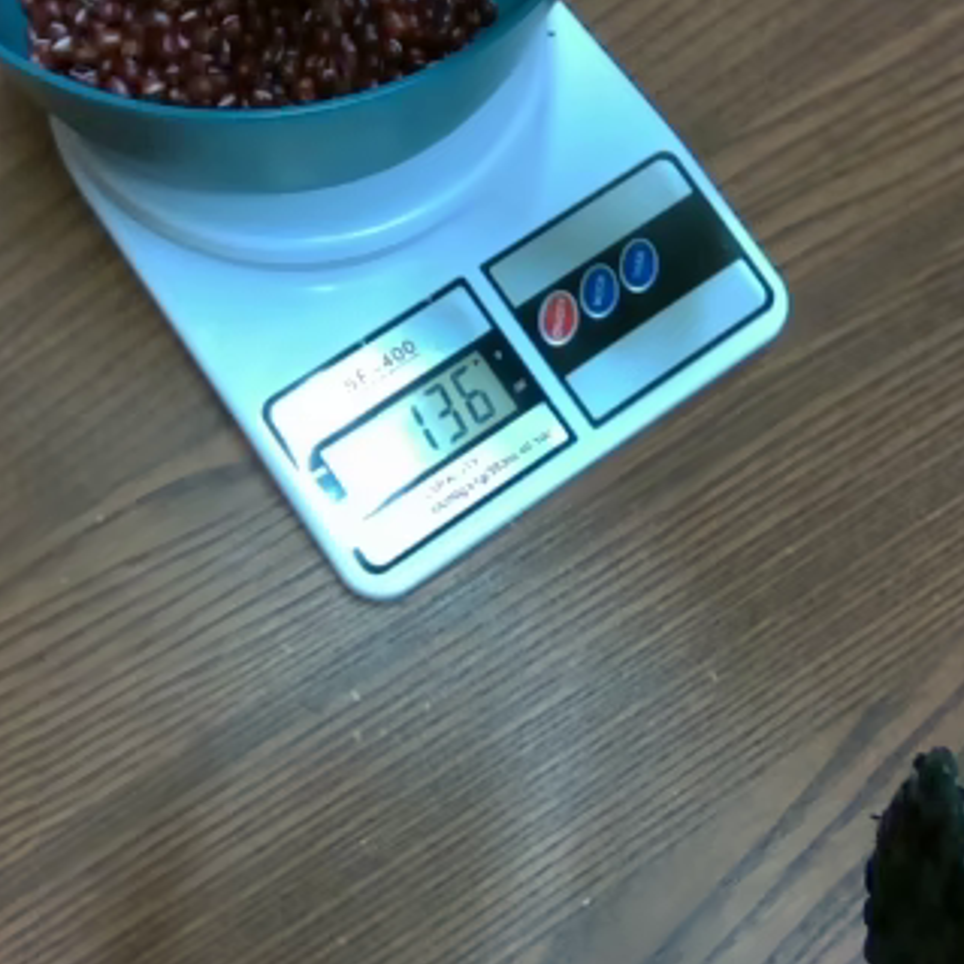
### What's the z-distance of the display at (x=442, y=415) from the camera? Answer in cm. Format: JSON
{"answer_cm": 27}

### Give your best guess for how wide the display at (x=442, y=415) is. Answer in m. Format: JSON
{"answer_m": 0.02}

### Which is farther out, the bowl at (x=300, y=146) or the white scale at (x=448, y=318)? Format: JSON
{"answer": "white scale"}

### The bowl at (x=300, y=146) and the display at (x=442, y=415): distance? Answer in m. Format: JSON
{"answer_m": 0.08}

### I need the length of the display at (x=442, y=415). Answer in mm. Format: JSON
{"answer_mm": 52}

